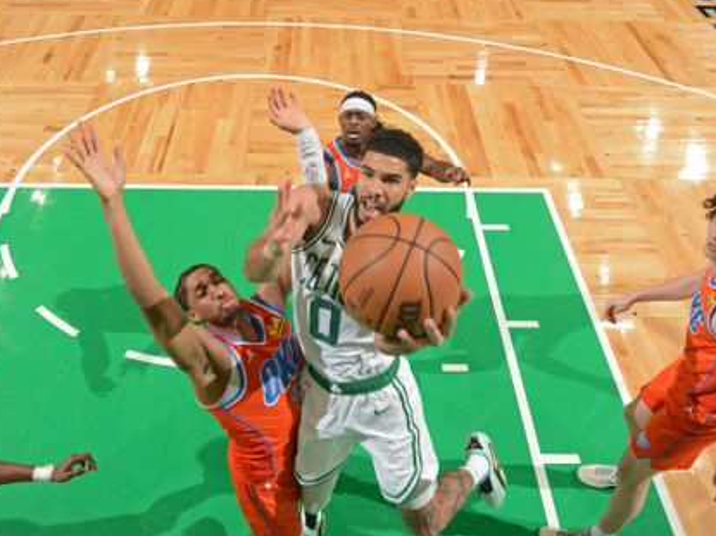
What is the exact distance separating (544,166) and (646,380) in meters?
2.24

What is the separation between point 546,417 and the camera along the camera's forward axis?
4358 mm

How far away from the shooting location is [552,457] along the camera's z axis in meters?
4.16

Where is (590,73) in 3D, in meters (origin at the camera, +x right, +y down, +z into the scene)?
(2.23, -1.88, 7.58)

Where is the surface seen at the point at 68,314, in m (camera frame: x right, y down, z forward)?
(-1.79, 0.29, 4.81)

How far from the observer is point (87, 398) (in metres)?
4.33

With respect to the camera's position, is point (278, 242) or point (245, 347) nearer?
point (278, 242)

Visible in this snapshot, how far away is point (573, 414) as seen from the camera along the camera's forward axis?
4.39m

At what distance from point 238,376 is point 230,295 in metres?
0.31

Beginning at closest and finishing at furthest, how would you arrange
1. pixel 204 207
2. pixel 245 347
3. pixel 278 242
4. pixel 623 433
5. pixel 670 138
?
1. pixel 278 242
2. pixel 245 347
3. pixel 623 433
4. pixel 204 207
5. pixel 670 138

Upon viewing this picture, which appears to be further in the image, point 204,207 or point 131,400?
point 204,207

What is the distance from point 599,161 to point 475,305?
2128 mm

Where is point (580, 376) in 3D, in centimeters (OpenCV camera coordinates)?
(126, 61, 462)

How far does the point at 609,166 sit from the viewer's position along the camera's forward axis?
20.8ft

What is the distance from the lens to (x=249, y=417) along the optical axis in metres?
2.99

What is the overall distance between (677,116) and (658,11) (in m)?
2.42

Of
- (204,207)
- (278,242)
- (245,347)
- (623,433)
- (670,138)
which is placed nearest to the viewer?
(278,242)

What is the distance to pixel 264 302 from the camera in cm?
331

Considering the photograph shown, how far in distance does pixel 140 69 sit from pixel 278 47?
1392mm

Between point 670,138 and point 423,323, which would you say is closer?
point 423,323

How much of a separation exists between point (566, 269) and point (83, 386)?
3143mm

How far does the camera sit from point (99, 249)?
5.32 metres

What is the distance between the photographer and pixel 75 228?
5.46m
